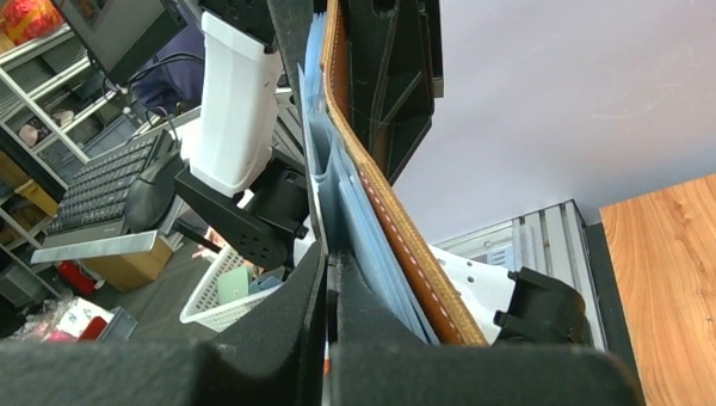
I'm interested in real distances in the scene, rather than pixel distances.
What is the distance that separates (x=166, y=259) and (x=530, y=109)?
4.032 metres

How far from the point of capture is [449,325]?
0.324 feet

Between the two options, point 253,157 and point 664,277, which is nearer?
point 253,157

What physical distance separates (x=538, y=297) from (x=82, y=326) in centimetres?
354.2

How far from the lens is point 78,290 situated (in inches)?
171.01

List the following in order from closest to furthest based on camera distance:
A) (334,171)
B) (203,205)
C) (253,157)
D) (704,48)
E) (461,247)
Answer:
(334,171), (253,157), (203,205), (704,48), (461,247)

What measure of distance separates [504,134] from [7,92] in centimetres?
428.7

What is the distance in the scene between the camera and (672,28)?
1.867 ft

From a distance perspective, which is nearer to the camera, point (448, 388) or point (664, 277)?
point (448, 388)

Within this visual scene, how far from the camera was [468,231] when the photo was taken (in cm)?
80.0

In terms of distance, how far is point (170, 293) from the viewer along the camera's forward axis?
368.2 cm

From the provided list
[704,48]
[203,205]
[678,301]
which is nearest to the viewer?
[203,205]

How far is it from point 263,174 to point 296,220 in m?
0.053

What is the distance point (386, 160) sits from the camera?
203 mm

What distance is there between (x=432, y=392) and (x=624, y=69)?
2.217 ft

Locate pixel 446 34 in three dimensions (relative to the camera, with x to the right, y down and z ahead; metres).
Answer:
(0.110, -0.209, 0.631)

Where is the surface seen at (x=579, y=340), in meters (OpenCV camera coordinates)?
(0.184, 0.115, 0.431)

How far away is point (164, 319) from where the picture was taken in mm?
3400

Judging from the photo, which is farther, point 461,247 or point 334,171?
point 461,247

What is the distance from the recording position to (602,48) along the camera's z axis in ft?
1.963

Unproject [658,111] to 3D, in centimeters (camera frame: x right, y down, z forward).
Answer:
(36.8, -11.2, 62.7)

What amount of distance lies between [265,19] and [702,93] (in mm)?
551

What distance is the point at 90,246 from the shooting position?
0.623m
